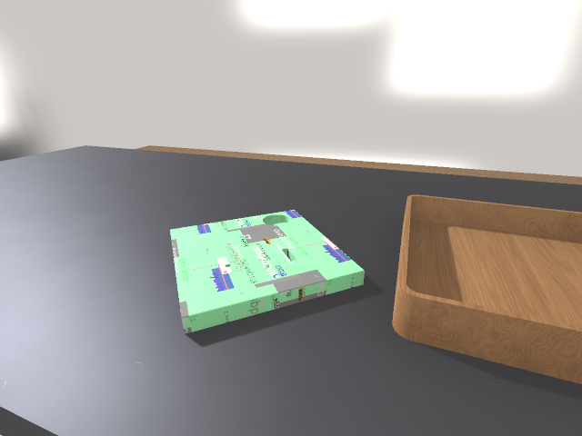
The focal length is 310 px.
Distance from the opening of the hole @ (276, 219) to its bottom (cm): 0.8cm
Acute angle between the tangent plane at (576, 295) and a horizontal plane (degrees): 0 degrees
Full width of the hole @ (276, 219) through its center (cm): 3.1cm
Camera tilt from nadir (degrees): 67 degrees
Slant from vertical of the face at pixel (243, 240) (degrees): 90 degrees
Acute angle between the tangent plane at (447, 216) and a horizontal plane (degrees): 90 degrees
